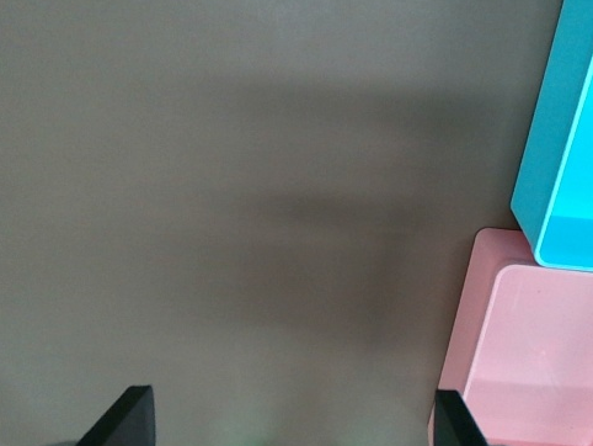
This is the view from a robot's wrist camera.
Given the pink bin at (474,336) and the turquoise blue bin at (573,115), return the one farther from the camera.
The pink bin.
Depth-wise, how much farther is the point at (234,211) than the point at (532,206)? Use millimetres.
99mm.
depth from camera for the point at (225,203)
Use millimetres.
510mm.
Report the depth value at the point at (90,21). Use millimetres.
449mm.
